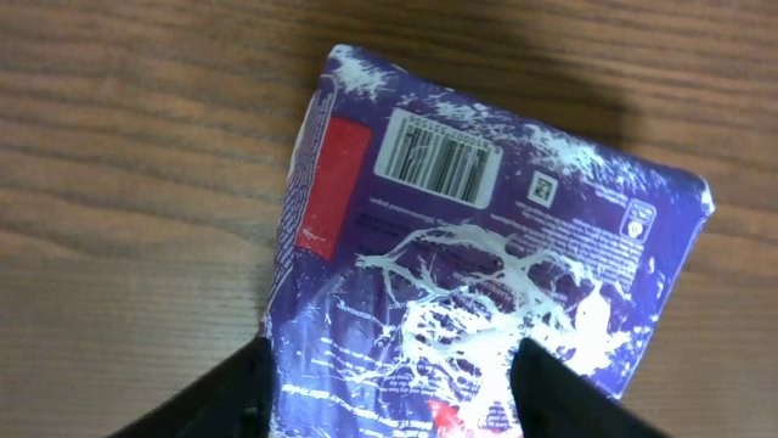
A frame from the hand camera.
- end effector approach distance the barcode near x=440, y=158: 1.1 inches
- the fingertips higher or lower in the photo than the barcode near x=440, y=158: lower
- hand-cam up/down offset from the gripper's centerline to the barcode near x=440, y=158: up by 1.6 inches
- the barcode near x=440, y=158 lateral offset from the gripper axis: right by 0.5 inches
